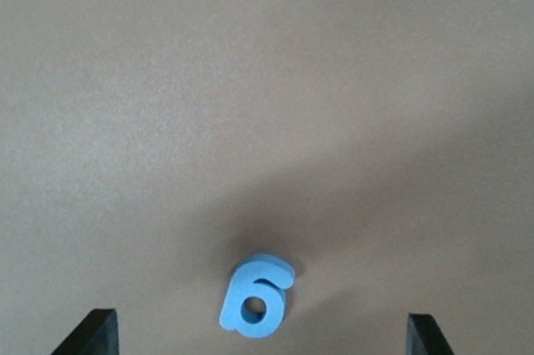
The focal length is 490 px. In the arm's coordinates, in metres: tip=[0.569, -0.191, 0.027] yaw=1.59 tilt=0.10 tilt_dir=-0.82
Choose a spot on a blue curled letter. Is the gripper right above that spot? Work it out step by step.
Blue curled letter: pixel (262, 276)
Where the gripper would land: (272, 301)
Offset right in the picture ≈ -0.004 m
Offset up in the picture ≈ 0.010 m
Picture right, in the arm's axes = (cos(yaw), sin(yaw)) = (cos(1.59), sin(1.59)) = (-0.019, 1.000)
Picture up, in the arm's axes = (-sin(yaw), cos(yaw)) = (-1.000, -0.019)
Move = offset right · picture right + offset up · picture up = -0.004 · (-0.019, 1.000) + 0.010 · (-1.000, -0.019) = (-0.010, -0.004) m
New position = tip + move = (0.569, -0.191) + (-0.010, -0.004) = (0.559, -0.195) m
Distance to move = √((-0.010)² + (-0.004)²) = 0.011 m
Lined up (within 0.02 m)? 0.011 < 0.02, so yes
